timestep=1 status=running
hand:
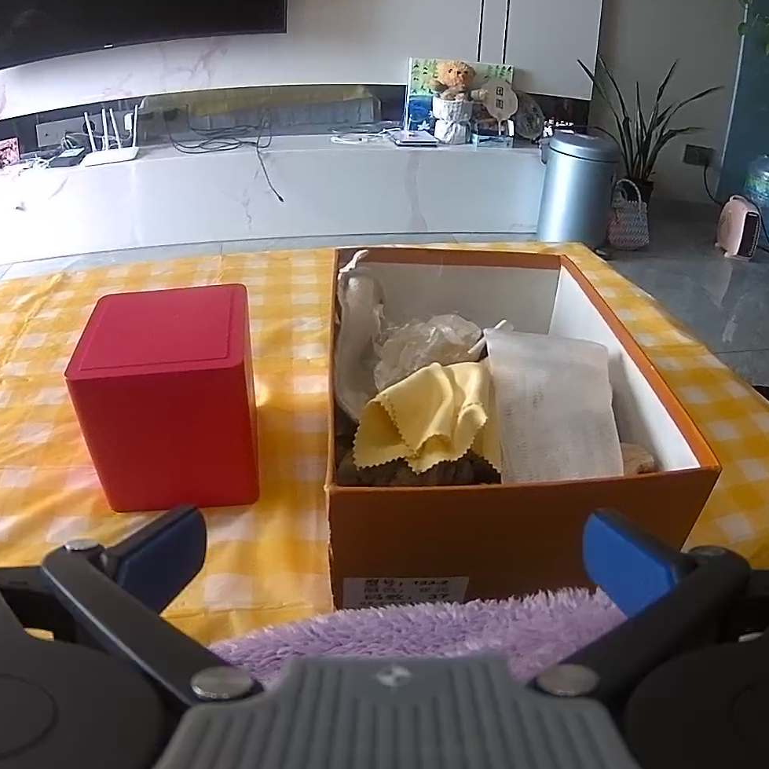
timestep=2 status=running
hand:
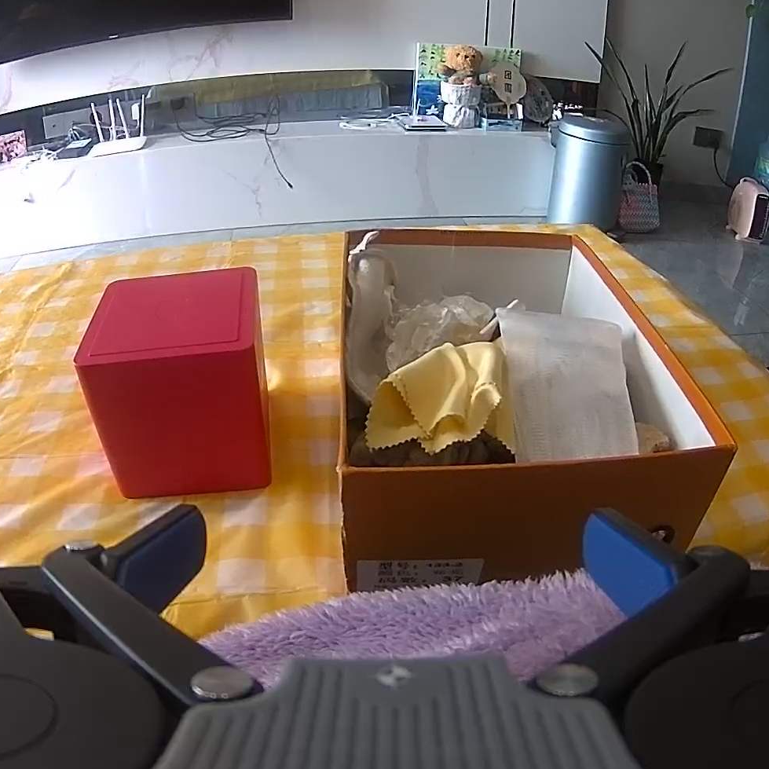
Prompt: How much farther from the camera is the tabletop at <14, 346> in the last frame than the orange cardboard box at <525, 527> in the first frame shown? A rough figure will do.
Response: 26cm

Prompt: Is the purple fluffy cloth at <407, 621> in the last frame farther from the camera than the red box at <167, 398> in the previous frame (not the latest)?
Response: no

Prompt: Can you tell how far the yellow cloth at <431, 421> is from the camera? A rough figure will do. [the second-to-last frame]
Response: 34cm

